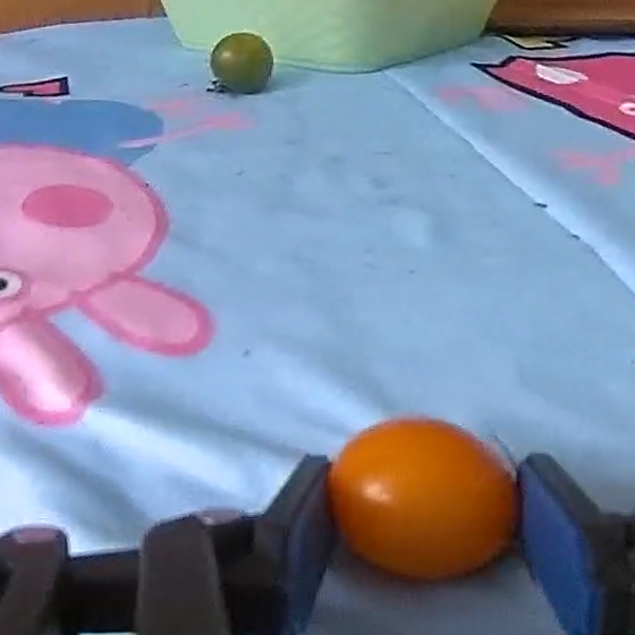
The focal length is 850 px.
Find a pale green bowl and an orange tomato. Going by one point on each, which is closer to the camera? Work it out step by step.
Pale green bowl: at (329, 3), depth ~ 36.3 cm
Orange tomato: at (422, 499), depth ~ 13.8 cm
Compare the depths: 13.8 < 36.3
Closer: orange tomato
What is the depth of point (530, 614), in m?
0.148
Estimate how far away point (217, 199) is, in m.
0.272
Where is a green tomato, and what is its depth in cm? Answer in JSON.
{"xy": [240, 62], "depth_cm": 35.1}
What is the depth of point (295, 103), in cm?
35.1
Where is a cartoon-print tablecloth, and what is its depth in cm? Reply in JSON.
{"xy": [374, 230], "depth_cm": 26.0}
